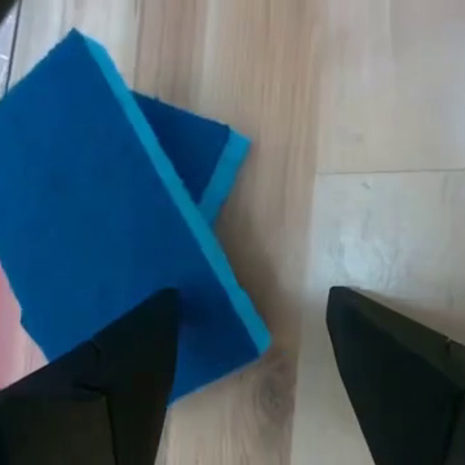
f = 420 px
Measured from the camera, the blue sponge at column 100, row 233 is twelve centimetres away.
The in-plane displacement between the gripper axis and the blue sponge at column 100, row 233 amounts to four centimetres to the left and two centimetres up.
